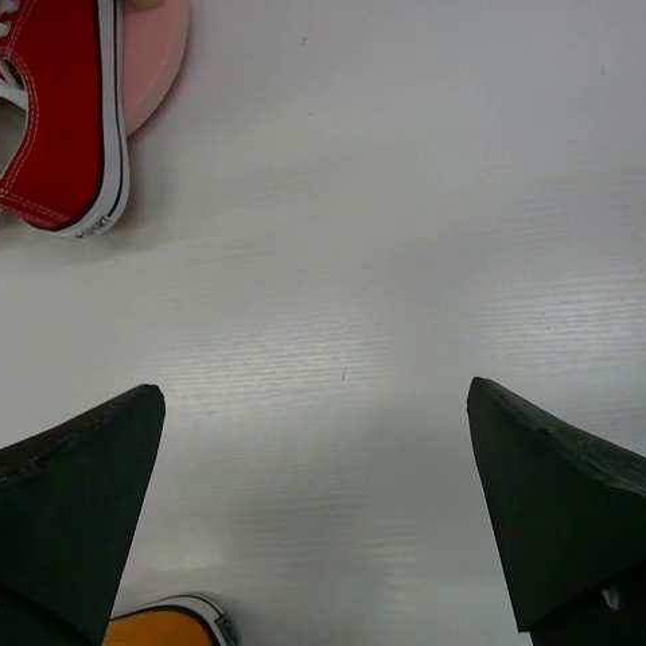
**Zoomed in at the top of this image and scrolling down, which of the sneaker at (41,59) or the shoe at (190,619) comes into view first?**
The sneaker.

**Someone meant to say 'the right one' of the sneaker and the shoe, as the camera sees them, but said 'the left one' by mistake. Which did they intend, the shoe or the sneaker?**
The shoe.

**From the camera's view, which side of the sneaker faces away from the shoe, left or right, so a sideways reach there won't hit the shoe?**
Left.

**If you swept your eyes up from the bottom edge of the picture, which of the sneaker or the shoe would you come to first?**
The shoe.

